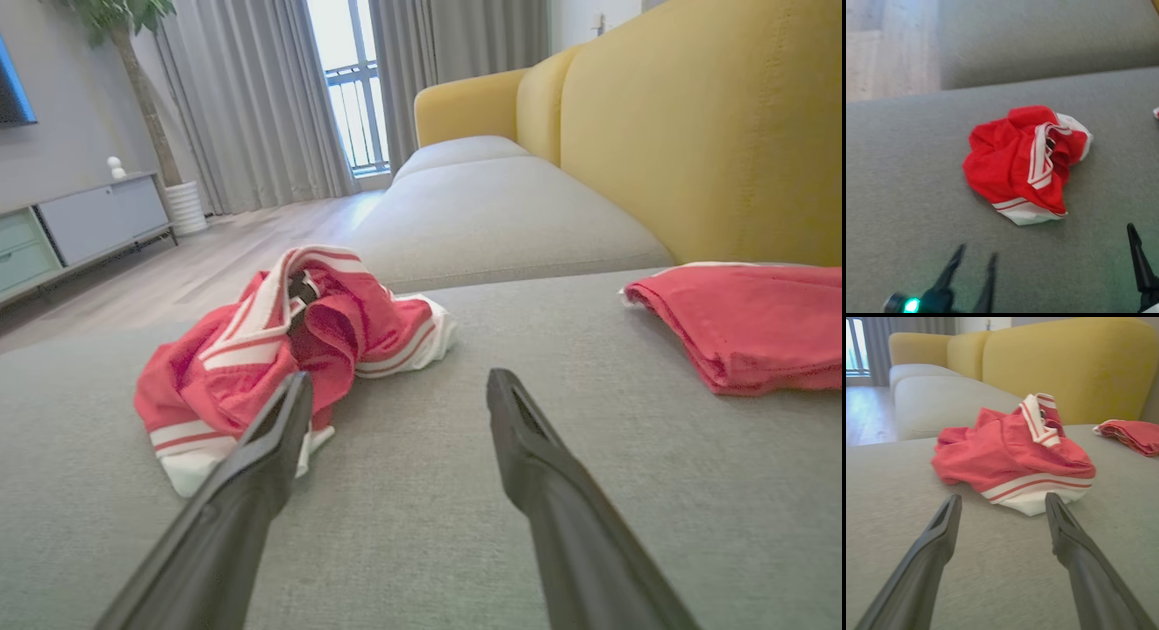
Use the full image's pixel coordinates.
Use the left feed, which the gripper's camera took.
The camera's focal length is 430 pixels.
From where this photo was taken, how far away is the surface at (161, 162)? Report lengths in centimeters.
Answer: I'd estimate 309.4 cm.
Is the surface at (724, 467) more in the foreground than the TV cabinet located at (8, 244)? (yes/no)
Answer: Yes
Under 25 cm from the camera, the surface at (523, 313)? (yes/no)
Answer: No
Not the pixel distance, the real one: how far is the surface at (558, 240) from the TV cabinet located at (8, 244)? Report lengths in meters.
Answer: Close to 2.365 m.
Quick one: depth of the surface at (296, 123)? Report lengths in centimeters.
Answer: I'd estimate 362.6 cm.
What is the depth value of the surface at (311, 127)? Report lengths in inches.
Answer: It's roughly 143.3 in from the lens.
